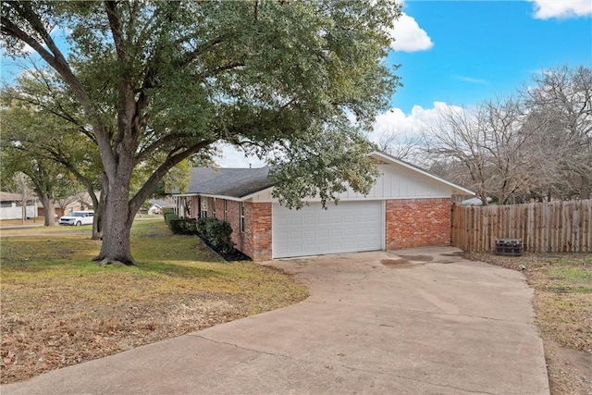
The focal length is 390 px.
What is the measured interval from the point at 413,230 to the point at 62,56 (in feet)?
42.7

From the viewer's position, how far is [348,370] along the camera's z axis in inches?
168

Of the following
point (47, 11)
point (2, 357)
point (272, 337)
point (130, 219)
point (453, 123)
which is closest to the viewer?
point (2, 357)

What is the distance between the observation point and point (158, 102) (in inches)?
334

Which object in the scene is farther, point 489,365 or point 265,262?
point 265,262

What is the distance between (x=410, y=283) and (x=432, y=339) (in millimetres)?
4618

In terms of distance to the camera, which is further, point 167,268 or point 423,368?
point 167,268

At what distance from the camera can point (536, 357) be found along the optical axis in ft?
15.6

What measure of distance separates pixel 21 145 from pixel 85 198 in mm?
42099

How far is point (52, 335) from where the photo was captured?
5.01m

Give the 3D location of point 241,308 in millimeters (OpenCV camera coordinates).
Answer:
(-997, 2045, 7141)

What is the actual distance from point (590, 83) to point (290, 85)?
20.9 m

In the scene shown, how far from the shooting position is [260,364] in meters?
4.41

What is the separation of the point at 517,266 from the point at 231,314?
9064 millimetres

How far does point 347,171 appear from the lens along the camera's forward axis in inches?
406

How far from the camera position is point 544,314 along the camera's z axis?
6.88m

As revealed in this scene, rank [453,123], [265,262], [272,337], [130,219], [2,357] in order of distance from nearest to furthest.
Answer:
[2,357]
[272,337]
[130,219]
[265,262]
[453,123]

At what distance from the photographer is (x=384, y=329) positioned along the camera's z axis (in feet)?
19.3

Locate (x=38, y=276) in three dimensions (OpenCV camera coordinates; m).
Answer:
(-5.52, 1.68, 8.30)

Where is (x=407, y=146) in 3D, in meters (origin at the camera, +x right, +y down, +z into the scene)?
(8.92, -4.07, 31.00)

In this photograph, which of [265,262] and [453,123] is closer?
[265,262]

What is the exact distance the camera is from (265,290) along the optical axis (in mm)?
8945

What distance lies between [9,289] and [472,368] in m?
7.62
